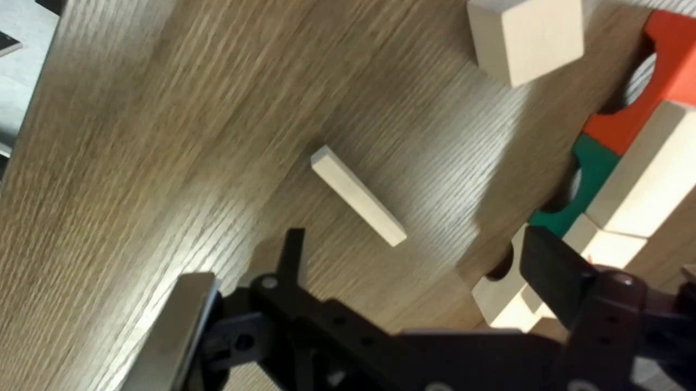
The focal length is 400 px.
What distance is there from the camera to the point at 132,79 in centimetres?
16.3

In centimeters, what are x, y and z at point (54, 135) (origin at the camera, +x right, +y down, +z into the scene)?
(-12.7, -2.6, 17.2)

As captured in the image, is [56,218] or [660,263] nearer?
[56,218]

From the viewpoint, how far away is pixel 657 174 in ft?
0.56

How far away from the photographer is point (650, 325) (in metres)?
0.11

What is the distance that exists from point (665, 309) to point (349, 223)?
142mm

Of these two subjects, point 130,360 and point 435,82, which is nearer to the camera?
point 435,82

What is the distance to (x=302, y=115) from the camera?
182 millimetres

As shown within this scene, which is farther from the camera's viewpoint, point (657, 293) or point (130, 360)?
point (130, 360)

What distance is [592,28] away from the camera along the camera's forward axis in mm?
178

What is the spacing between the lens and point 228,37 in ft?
0.52

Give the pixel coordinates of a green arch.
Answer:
(577, 182)

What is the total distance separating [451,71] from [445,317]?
0.17m

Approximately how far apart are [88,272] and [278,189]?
0.12 metres

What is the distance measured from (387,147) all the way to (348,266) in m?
0.08

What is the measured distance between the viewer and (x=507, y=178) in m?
0.22

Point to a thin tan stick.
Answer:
[359,195]

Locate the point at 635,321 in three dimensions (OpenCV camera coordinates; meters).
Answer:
(0.066, 0.029, 0.092)

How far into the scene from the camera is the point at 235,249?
22.1 centimetres
